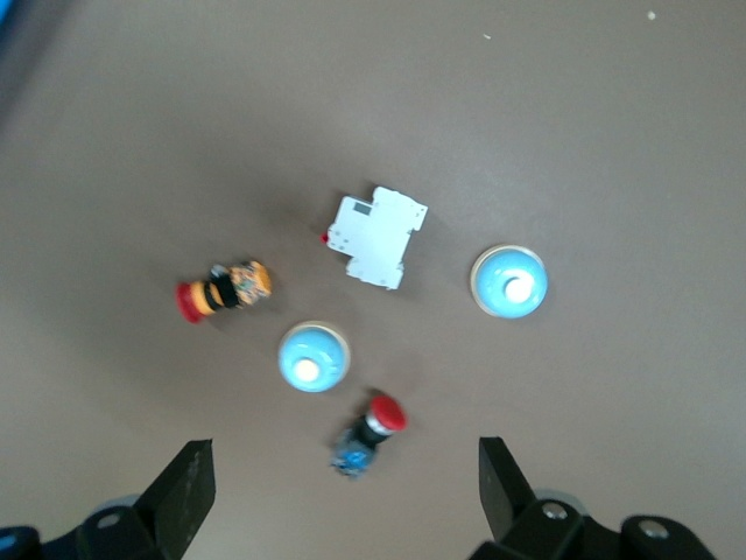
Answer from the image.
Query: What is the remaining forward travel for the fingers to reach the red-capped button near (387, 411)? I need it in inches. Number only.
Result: 9.3
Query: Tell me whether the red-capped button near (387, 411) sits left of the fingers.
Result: no
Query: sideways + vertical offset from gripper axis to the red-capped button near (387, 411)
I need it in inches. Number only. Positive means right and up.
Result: [0.9, -3.4]
